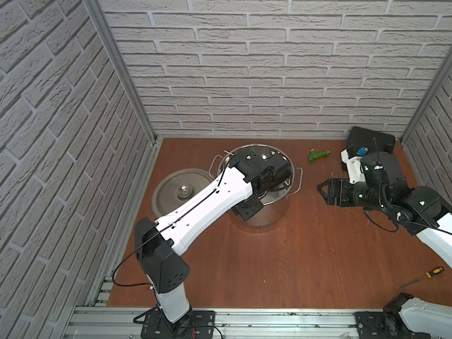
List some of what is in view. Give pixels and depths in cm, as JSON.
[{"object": "green plastic tap", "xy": [314, 154], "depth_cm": 115.5}, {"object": "aluminium front rail", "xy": [238, 327], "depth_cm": 77.2}]
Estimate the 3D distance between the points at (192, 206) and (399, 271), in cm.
73.9
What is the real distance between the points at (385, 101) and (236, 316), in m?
0.986
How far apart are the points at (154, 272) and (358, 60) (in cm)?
93.9
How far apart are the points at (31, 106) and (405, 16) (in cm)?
108.2
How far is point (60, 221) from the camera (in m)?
0.708
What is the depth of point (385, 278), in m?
0.847
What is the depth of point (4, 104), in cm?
54.6
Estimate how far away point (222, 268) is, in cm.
86.0
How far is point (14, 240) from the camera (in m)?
0.580
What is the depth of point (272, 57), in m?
0.968
